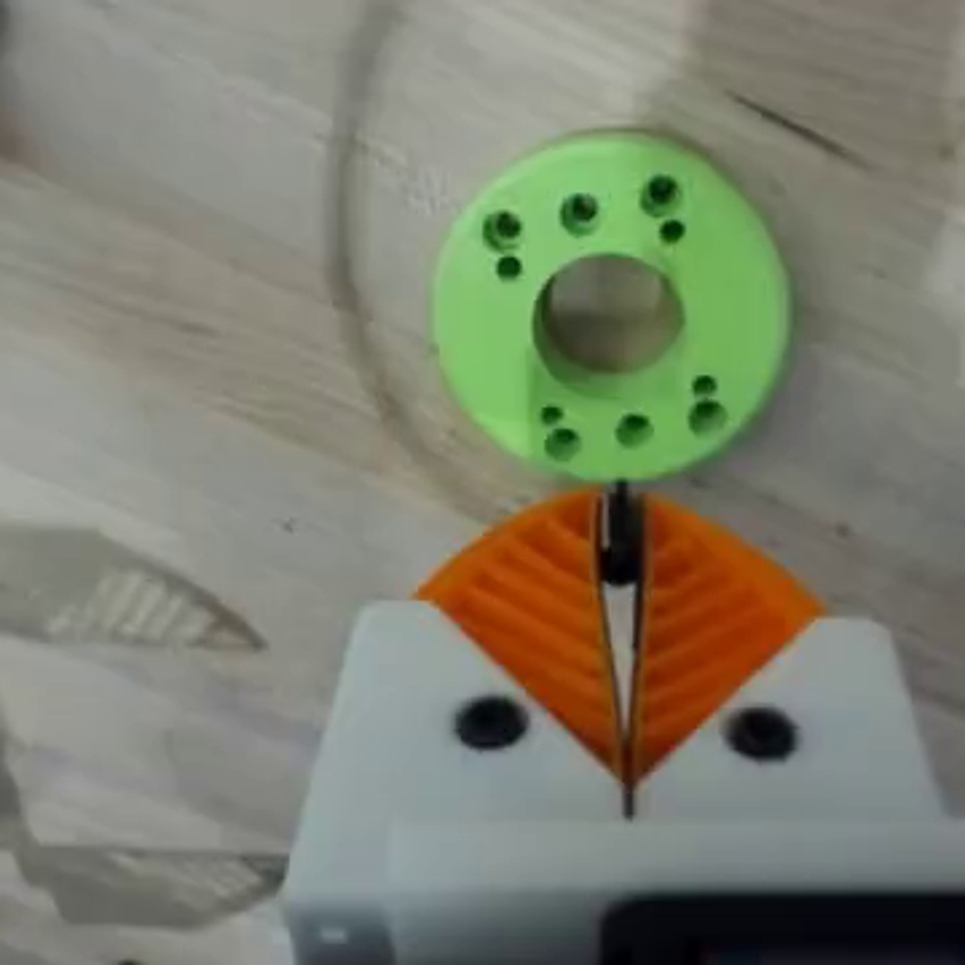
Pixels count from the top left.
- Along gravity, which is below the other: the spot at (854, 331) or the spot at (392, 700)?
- The spot at (854, 331) is lower.
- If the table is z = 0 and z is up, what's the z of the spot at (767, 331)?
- Its height is 2.0 cm.
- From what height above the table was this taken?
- The camera is at 25.1 cm.
